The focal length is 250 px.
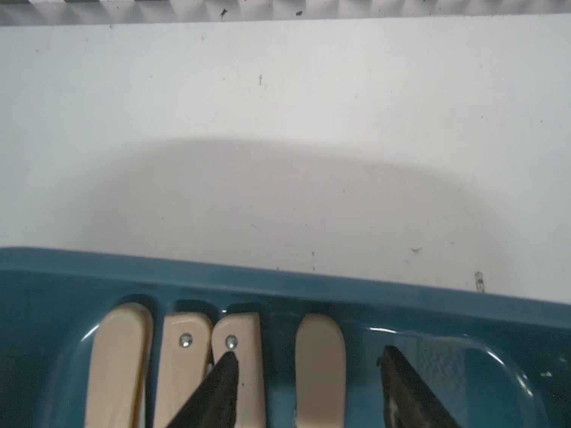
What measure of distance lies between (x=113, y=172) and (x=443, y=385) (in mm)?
192

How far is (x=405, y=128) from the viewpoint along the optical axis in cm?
14.8

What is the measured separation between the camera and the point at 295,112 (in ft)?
0.490

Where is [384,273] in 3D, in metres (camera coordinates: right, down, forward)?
(0.050, 0.028, 0.128)

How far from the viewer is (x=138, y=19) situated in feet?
0.556

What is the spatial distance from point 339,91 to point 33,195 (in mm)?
179

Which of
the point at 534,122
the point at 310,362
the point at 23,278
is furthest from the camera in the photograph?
the point at 534,122

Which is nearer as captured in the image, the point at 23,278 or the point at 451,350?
the point at 23,278

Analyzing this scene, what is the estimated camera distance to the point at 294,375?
0.380 feet

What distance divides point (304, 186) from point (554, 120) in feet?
0.504

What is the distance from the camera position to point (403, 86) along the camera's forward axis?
0.507 ft

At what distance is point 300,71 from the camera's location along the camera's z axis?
156mm

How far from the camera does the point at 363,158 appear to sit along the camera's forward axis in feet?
0.470

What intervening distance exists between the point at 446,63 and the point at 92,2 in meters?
0.235

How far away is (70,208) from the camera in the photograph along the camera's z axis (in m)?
0.134

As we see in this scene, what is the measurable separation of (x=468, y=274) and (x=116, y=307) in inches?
6.77

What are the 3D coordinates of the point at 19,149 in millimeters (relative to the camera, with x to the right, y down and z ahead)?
(-148, -33, 141)

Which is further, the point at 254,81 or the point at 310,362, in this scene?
the point at 254,81

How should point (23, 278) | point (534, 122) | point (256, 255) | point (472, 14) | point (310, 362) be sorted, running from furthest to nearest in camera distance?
point (472, 14)
point (534, 122)
point (256, 255)
point (310, 362)
point (23, 278)

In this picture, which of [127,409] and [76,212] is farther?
[76,212]

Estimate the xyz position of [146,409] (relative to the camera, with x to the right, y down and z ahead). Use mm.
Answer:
(-62, 81, 111)

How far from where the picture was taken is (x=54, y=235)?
0.428 ft

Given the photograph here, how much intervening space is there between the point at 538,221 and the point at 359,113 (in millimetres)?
110
